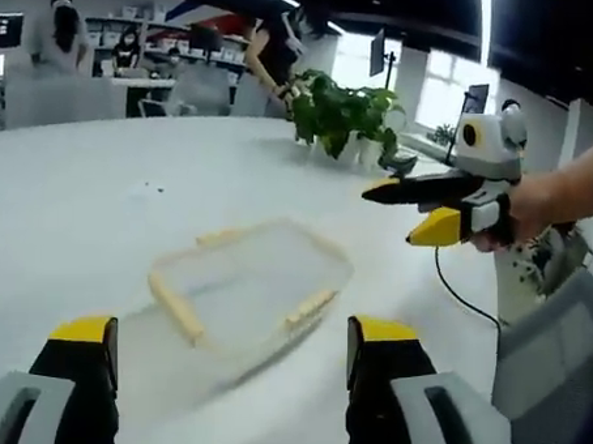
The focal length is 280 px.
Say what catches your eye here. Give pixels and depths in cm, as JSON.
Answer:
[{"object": "white table", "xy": [30, 225], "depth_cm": 24.5}]

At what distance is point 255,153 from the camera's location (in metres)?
0.753

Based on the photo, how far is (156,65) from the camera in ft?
13.835

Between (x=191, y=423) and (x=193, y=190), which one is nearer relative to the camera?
(x=191, y=423)

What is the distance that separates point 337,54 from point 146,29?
13.868 feet

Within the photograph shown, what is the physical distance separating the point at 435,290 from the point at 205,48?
4447 millimetres

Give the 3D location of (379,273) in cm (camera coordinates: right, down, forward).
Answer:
(12.3, 7.7, 39.2)

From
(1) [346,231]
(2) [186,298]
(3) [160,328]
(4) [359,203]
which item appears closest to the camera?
(3) [160,328]

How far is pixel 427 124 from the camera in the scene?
505.6 centimetres

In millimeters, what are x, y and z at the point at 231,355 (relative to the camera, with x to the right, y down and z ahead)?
(-51, 119, 219)

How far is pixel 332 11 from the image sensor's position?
4308mm

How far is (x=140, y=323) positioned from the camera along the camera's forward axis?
213mm

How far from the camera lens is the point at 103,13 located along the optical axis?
3.024 m

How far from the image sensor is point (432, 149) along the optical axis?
3.270 metres

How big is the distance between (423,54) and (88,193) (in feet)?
20.803

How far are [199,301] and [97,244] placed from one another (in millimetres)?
151

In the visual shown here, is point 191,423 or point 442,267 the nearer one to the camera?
point 191,423

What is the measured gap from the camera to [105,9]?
299.5cm
